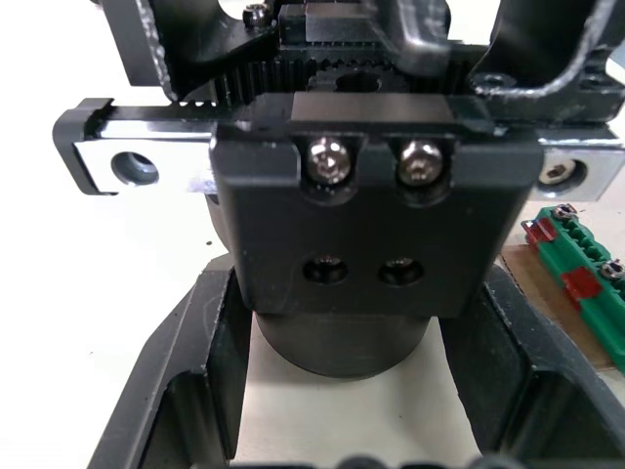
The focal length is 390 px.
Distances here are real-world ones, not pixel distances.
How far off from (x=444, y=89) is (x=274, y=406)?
76 mm

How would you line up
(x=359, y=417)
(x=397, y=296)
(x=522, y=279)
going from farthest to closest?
(x=522, y=279) > (x=359, y=417) > (x=397, y=296)

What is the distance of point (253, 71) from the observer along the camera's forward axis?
0.208 ft

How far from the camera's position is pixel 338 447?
8.3 cm

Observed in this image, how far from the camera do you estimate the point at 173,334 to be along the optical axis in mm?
62

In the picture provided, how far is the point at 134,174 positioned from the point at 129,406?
1.35 inches

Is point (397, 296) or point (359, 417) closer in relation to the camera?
point (397, 296)

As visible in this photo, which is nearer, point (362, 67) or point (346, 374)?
point (362, 67)

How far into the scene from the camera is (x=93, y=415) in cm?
8.4

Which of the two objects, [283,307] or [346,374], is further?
[346,374]

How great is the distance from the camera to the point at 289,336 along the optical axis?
79 millimetres

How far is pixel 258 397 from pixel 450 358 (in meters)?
0.04

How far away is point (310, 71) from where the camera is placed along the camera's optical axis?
66mm

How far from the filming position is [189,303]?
0.219ft

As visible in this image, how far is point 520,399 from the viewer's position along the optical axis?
0.191 ft

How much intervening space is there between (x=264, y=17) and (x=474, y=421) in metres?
0.08

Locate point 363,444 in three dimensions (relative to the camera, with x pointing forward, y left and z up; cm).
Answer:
(8.3, -1.2, -4.7)

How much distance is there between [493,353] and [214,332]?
0.05 metres

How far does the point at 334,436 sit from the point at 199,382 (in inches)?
1.65

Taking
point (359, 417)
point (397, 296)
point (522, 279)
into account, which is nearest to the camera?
point (397, 296)

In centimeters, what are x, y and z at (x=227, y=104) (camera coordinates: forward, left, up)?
(5.8, 1.3, 1.9)

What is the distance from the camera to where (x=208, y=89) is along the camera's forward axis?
0.06 meters

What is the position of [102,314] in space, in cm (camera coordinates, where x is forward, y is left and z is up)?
(10.2, 5.6, -2.2)
